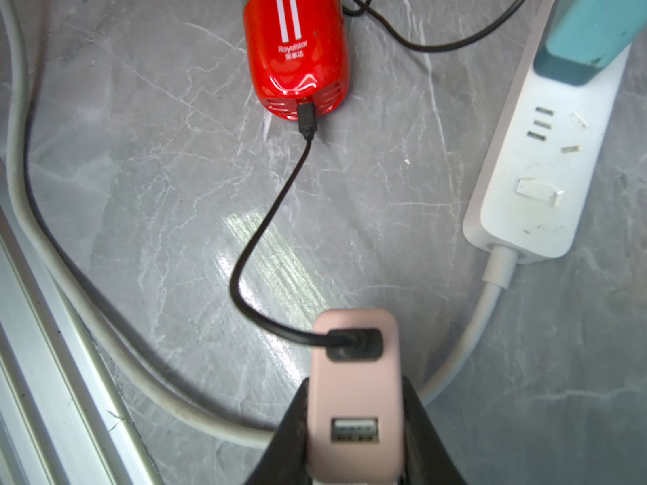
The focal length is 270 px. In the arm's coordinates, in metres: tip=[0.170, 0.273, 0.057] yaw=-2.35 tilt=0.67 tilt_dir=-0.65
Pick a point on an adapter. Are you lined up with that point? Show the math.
Adapter: at (344, 378)
Going straight down, the gripper lands at: (357, 392)
Gap right in the picture: about -0.001 m
Gap up in the picture: about 0.010 m
Picture right, in the arm's axes = (cos(yaw), sin(yaw)) = (cos(-2.35), sin(-2.35)) = (-0.703, -0.711)
Picture up, in the arm's axes = (-sin(yaw), cos(yaw)) = (0.711, -0.703)
Move = gap right * picture right + gap up * picture up = -0.001 * (-0.703, -0.711) + 0.010 * (0.711, -0.703) = (0.008, -0.006) m
New position = tip + move = (0.170, 0.273) + (0.008, -0.006) = (0.178, 0.267) m
Distance to move = sqrt(0.008^2 + (-0.006)^2) = 0.010 m
Lined up (within 0.02 m)? 0.010 < 0.02, so yes
